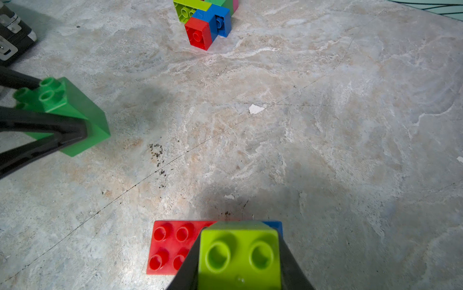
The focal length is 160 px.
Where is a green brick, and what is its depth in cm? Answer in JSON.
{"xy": [238, 246], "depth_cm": 6.3}
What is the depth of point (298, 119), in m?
0.220
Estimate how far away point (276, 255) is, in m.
0.062
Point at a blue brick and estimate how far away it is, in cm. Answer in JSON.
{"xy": [221, 12], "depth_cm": 25.3}
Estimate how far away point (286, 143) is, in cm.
20.8
